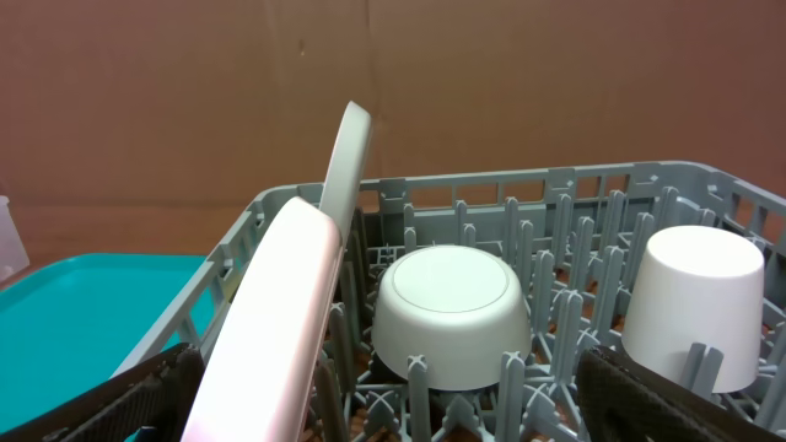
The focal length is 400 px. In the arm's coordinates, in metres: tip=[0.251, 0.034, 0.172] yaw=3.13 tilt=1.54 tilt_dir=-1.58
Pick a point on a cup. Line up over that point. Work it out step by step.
Cup: at (696, 298)
Going straight down, the gripper lands: below the image
Error right in the image ~ 0.173 m
Error up in the image ~ 0.117 m
Image right, in the arm's axes = (cos(yaw), sin(yaw)) = (cos(3.13), sin(3.13)) = (-1.000, 0.012)
Image up, in the arm's axes = (-sin(yaw), cos(yaw)) = (-0.012, -1.000)
Move = error right * image right + error up * image up = 0.173 * (-1.000, 0.012) + 0.117 * (-0.012, -1.000) = (-0.174, -0.115) m
Target = tip + move = (0.251, 0.034) + (-0.174, -0.115) = (0.077, -0.081) m
Distance to move = sqrt((-0.174)**2 + (-0.115)**2) = 0.209 m
Lined up already (within 0.02 m)? 0.209 >= 0.02, so no
